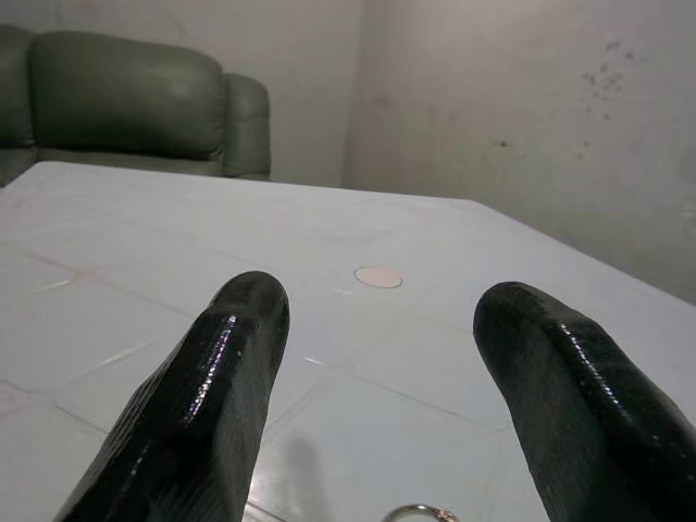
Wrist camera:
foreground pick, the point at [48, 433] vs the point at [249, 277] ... the point at [249, 277]
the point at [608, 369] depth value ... 2.6 inches
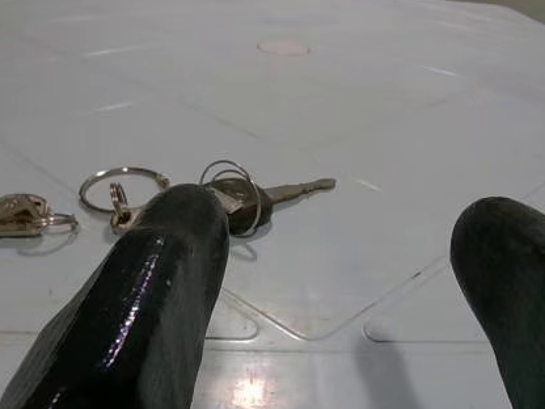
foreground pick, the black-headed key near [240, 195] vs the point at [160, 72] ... the black-headed key near [240, 195]
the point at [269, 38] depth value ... 21.4 inches
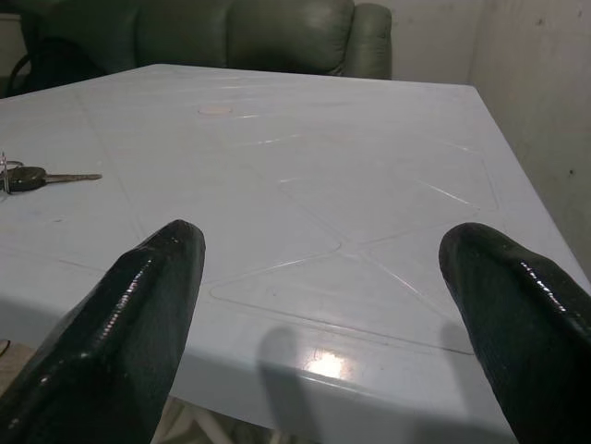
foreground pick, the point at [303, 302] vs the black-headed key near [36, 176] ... the point at [303, 302]
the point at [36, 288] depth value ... 8.7 inches
